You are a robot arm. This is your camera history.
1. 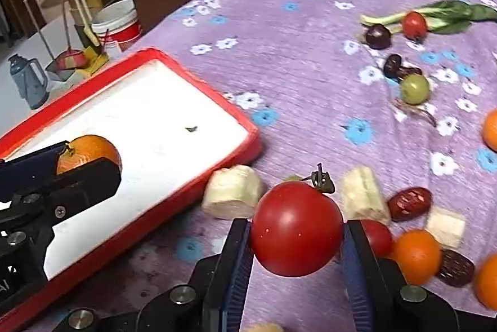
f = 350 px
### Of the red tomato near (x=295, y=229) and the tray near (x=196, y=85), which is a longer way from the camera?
I think the tray.

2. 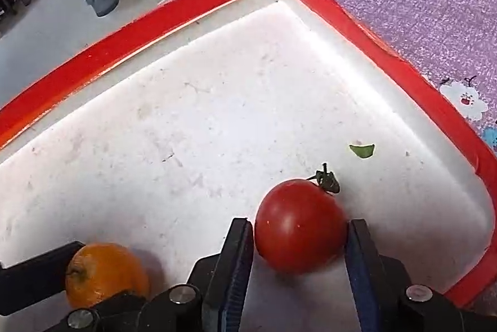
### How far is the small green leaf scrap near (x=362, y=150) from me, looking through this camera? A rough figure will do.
That's 0.15 m.

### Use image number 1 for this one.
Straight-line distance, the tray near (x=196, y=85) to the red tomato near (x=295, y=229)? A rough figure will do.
They're about 0.24 m apart.

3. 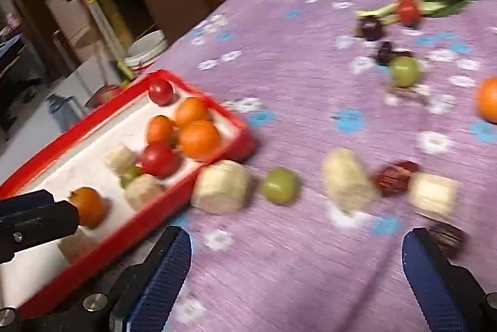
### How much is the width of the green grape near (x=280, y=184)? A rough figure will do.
Approximately 0.03 m.

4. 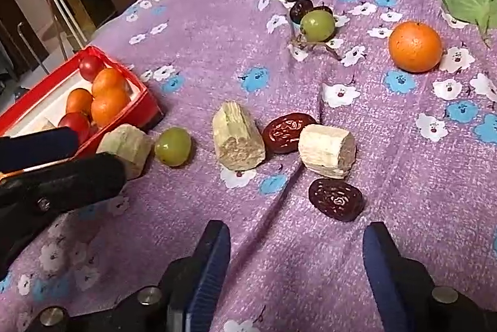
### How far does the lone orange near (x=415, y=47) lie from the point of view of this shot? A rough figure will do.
Depth: 0.21 m.

